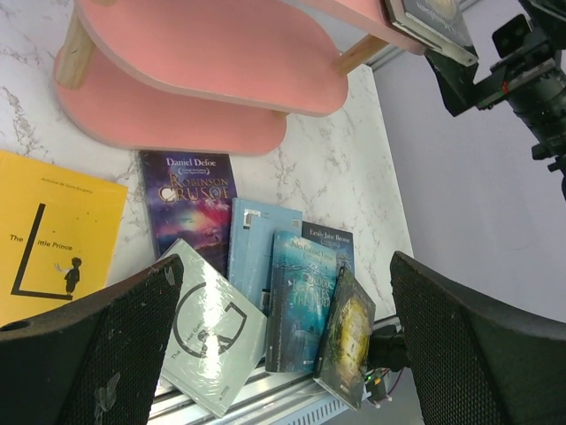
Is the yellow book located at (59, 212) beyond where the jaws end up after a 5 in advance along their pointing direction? Yep
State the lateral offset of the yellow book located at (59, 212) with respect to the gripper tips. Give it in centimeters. Left 28.3 cm
